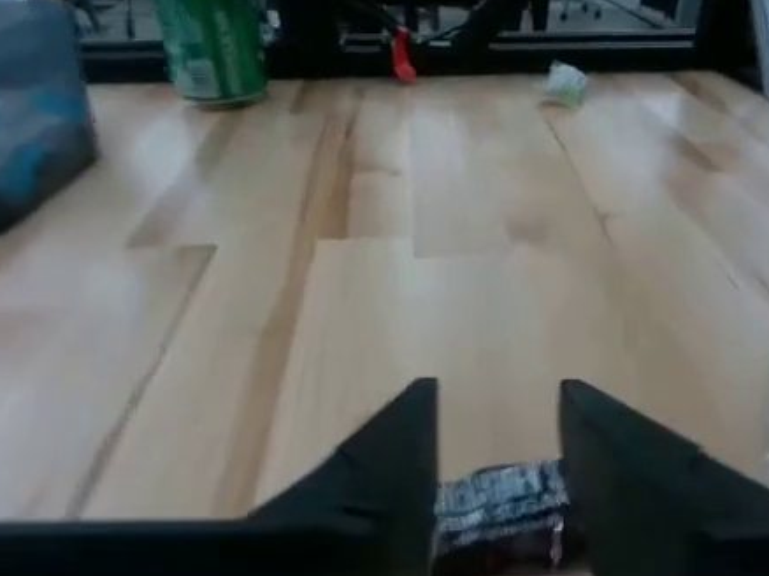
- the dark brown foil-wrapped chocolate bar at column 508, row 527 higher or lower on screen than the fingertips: lower
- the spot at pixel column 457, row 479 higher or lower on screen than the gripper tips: lower
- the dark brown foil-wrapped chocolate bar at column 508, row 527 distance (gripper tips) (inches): 1.6
